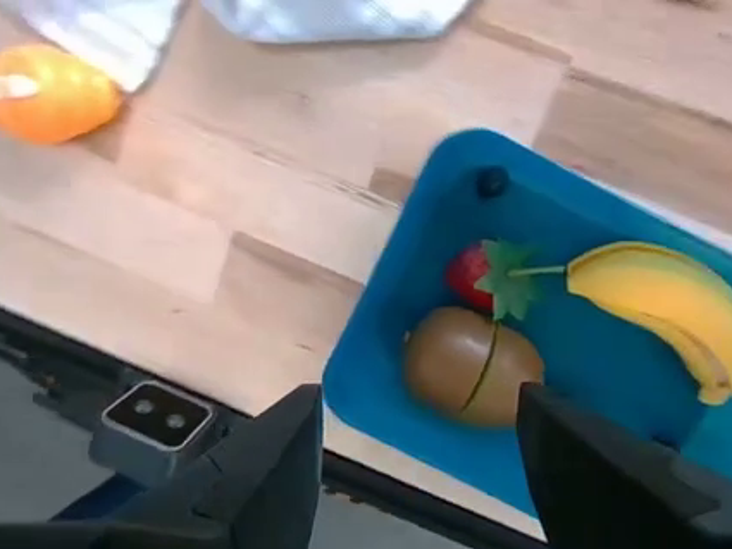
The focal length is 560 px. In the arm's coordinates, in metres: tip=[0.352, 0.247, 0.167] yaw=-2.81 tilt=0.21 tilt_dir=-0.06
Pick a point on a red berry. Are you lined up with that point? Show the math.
Red berry: pixel (472, 274)
Spot straight below the gripper: (464, 262)
Offset right in the image ~ 0.004 m
Offset up in the image ~ -0.006 m
Image right, in the arm's axes = (cos(yaw), sin(yaw)) = (cos(-2.81), sin(-2.81)) = (-0.946, -0.326)
Image up, in the arm's axes = (-sin(yaw), cos(yaw)) = (0.326, -0.946)
Move = offset right * image right + offset up * image up = 0.004 * (-0.946, -0.326) + (-0.006) * (0.326, -0.946) = (-0.006, 0.004) m
Goal = tip + move = (0.352, 0.247) + (-0.006, 0.004) = (0.346, 0.251) m
Length of the move = sqrt((-0.006)**2 + 0.004**2) = 0.007 m
Lined up (within 0.02 m)? 0.007 < 0.02, so yes
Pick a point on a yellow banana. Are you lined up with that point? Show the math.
Yellow banana: pixel (669, 308)
Spot straight below the gripper: (464, 262)
Offset right in the image ~ 0.086 m
Offset up in the image ~ -0.015 m
Image right, in the arm's axes = (cos(yaw), sin(yaw)) = (cos(-2.81), sin(-2.81)) = (-0.946, -0.326)
Image up, in the arm's axes = (-sin(yaw), cos(yaw)) = (0.326, -0.946)
Move = offset right * image right + offset up * image up = 0.086 * (-0.946, -0.326) + (-0.015) * (0.326, -0.946) = (-0.086, -0.014) m
Goal = tip + move = (0.352, 0.247) + (-0.086, -0.014) = (0.266, 0.233) m
Length of the move = sqrt((-0.086)**2 + (-0.014)**2) = 0.087 m
Lined up (within 0.02 m)? 0.087 >= 0.02, so no
